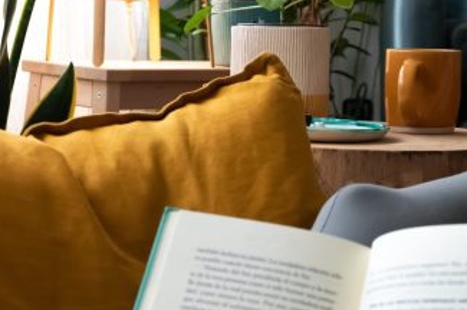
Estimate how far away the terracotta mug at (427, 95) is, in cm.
204.7
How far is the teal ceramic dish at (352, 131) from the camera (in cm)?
186.2
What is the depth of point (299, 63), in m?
2.031
